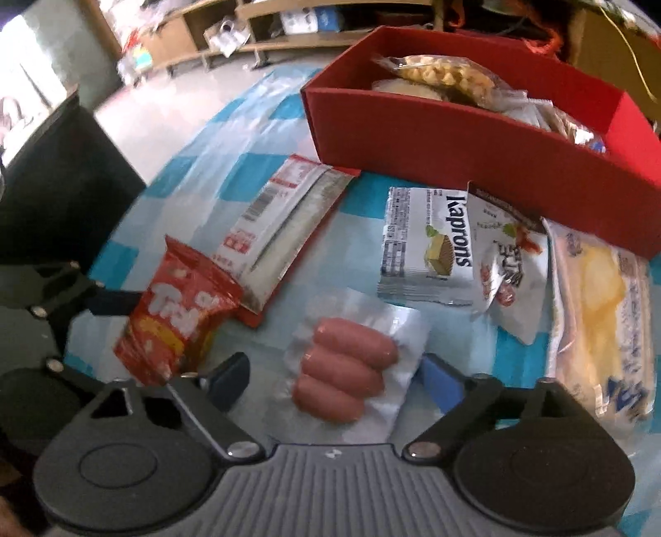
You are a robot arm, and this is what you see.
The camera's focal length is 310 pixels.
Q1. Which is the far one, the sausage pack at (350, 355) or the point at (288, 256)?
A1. point at (288, 256)

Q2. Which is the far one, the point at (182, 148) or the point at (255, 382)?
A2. point at (182, 148)

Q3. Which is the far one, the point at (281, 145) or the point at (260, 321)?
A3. point at (281, 145)

